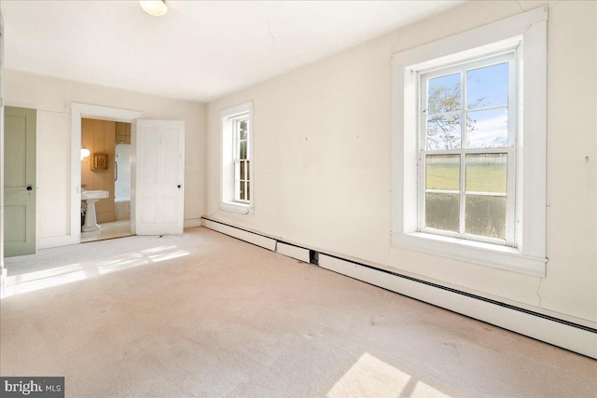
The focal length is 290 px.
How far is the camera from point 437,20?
257cm

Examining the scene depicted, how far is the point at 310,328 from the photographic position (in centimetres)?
216

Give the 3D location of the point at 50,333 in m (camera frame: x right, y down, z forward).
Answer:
(-1.78, 0.96, 2.05)

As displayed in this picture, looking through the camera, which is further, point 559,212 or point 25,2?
point 25,2

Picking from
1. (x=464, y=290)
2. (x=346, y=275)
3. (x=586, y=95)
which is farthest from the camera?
(x=346, y=275)

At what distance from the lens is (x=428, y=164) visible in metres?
2.82

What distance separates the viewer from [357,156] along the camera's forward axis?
3.22 m

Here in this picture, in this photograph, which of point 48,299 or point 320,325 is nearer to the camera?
point 320,325

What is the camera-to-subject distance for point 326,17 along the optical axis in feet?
8.83

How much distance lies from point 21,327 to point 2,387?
0.75 metres

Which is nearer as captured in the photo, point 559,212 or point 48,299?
point 559,212

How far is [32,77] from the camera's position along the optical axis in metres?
4.27

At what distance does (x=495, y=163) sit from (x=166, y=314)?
3017 millimetres

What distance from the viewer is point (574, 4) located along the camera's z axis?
192 cm

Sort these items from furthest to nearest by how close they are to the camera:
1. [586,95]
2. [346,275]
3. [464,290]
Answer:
1. [346,275]
2. [464,290]
3. [586,95]

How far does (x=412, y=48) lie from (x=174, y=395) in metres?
3.25

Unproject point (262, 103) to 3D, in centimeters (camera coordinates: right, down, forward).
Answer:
(-58, -152, 458)

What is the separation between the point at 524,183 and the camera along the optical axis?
2.14 metres

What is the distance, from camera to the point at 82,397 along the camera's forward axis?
4.76 ft

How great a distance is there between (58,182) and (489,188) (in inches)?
231

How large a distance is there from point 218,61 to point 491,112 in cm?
320

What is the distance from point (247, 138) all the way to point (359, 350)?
4.36 meters

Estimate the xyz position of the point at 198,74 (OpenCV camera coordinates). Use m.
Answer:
(-1.50, -1.87, 4.28)
